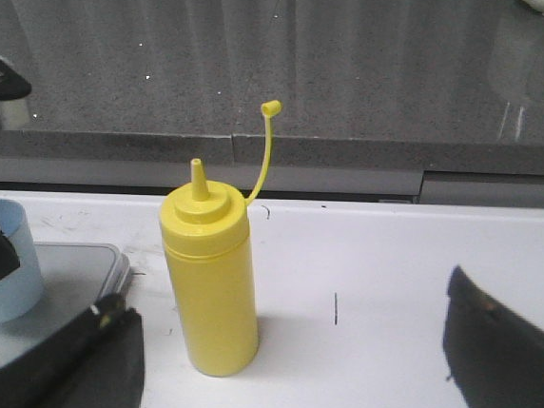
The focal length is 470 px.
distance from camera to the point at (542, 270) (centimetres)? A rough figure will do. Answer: Approximately 48 centimeters
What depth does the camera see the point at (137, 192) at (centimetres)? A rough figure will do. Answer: Approximately 61 centimeters
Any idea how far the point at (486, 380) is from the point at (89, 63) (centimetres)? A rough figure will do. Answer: Approximately 72 centimeters
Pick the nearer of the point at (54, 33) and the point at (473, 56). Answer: The point at (473, 56)
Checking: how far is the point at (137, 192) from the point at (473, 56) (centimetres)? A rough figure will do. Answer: Approximately 52 centimeters
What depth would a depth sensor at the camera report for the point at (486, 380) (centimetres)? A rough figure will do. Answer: Approximately 9 centimeters
